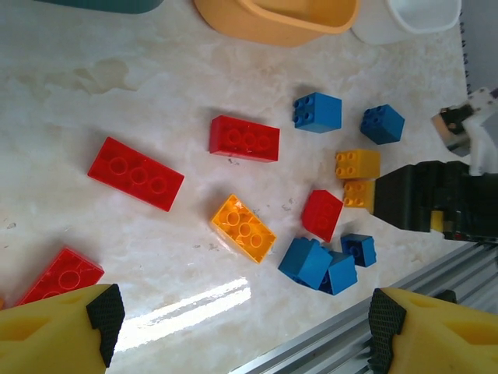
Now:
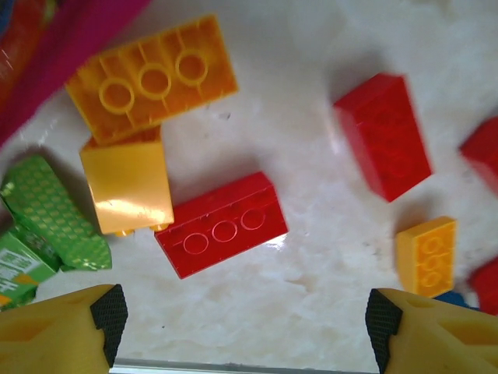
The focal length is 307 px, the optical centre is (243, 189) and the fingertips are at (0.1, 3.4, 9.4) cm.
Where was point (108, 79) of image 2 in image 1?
out of view
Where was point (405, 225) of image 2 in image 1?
[211, 216]
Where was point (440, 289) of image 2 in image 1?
[269, 243]
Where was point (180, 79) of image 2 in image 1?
out of view
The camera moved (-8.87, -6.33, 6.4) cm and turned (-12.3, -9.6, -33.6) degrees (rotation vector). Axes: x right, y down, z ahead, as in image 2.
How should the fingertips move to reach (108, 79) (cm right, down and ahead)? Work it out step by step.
Match in image 1: out of view, so can't triangulate
Depth ≈ 11.7 cm
Right of the camera = (x - centre x) * depth / focal length = (108 - 243) * 11.7 / 307 = -5.1 cm
Down from the camera = (y - centre y) * depth / focal length = (79 - 189) * 11.7 / 307 = -4.2 cm
Offset = (right, down, depth) - fingertips = (-5.1, -4.2, 11.7) - (0.1, 3.4, 9.4) = (-5.2, -7.6, 2.3) cm
Is that point where the fingertips would close? no
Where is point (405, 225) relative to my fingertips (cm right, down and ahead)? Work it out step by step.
Match in image 1: (211, 216)
Lens distortion: small
Corrected for the turn = (211, 216) rotated by (12.3, 9.6, 33.6) degrees = (269, 146)
Parallax in x = 269 - 405 = -136 px
Pixels from centre = 269 - 243 = 26 px
Depth = (focal length * move right - pixels from centre * move ahead) / parallax = (307 * (-8.87) - 26 * 6.4) / (-136) = (-2723.09 - 166.4) / (-136) = -2889.49 / (-136) = 21.2 cm
Right of the camera = (x - centre x) * depth / focal length = (405 - 243) * 21.2 / 307 = 11.2 cm
Down from the camera = (y - centre y) * depth / focal length = (225 - 189) * 21.2 / 307 = 2.5 cm
Offset = (right, down, depth) - fingertips = (11.2, 2.5, 21.2) - (0.1, 3.4, 9.4) = (11.1, -0.9, 11.8) cm
Is that point where the fingertips would close? no
